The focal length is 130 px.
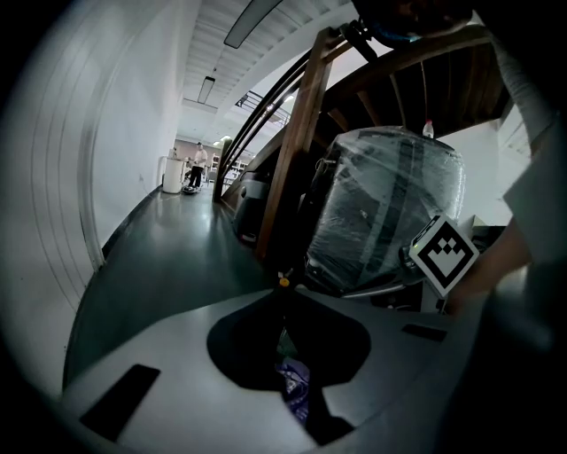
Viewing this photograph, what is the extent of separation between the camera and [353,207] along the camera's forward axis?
21.86 inches

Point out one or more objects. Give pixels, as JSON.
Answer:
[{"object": "purple clothes", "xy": [296, 383]}]

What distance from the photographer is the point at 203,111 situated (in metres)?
2.97

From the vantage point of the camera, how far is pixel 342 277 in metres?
0.57

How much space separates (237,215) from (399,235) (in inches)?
53.47

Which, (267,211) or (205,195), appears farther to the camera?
(205,195)

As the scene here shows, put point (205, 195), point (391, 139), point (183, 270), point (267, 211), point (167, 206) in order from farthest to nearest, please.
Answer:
point (205, 195) > point (167, 206) > point (267, 211) > point (183, 270) > point (391, 139)

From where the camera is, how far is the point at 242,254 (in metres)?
1.14

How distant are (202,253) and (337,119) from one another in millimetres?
1587

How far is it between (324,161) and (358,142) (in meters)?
0.22

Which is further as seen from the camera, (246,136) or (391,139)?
(246,136)

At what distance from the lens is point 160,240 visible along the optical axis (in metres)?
0.91

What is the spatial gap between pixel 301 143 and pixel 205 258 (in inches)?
43.36

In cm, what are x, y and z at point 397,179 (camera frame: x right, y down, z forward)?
(45.7, -17.6, 41.8)

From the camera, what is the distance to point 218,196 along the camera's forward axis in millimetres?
2557

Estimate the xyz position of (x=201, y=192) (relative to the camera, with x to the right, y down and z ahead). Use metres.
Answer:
(-2.062, -0.804, 3.105)

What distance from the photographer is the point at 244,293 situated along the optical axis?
73.4 cm

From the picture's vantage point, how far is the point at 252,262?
105.8 cm
